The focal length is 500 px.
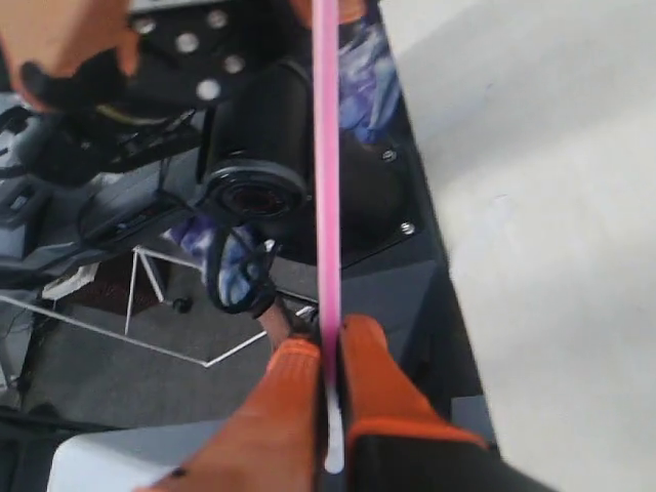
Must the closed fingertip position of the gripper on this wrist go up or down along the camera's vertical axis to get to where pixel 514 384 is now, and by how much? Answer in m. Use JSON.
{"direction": "down", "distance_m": 0.063}

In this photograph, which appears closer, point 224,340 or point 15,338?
point 224,340

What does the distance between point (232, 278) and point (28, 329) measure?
3.230 meters

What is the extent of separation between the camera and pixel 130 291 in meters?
2.173

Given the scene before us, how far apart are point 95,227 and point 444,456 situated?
425 mm

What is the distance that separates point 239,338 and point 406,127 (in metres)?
1.567

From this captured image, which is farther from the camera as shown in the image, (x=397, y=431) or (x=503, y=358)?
(x=503, y=358)

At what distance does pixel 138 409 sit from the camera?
2117 mm

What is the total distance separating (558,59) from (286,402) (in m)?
0.385

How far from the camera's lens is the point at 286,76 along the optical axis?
335 mm

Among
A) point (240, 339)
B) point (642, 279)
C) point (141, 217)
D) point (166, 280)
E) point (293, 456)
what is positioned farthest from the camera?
point (166, 280)

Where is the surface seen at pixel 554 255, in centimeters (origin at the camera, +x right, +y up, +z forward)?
(14.5, -2.0, 32.4)

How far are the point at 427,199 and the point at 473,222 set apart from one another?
4.2 centimetres

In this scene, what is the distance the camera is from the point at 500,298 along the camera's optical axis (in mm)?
335

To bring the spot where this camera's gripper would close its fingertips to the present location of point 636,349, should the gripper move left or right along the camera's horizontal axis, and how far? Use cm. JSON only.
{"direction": "right", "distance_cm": 16.5}

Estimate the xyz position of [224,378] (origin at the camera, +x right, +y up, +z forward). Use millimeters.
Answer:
(-369, -560, 1848)

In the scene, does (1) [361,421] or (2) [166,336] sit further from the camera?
(2) [166,336]

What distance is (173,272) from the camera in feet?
7.838

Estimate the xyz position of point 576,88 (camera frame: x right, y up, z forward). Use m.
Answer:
(0.179, 0.097, 0.364)

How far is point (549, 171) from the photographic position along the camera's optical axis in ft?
1.150

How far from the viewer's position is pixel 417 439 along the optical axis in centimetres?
7.0

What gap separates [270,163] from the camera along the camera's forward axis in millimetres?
297

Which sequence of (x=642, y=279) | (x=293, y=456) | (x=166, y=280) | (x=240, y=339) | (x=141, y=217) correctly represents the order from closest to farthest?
(x=293, y=456) → (x=642, y=279) → (x=141, y=217) → (x=240, y=339) → (x=166, y=280)

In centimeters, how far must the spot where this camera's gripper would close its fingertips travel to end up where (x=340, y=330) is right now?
1.8

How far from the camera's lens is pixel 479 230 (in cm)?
36.7

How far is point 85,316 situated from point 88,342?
0.184m

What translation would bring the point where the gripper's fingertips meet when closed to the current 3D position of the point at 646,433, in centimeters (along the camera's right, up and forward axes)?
(16.0, -7.1, 13.7)
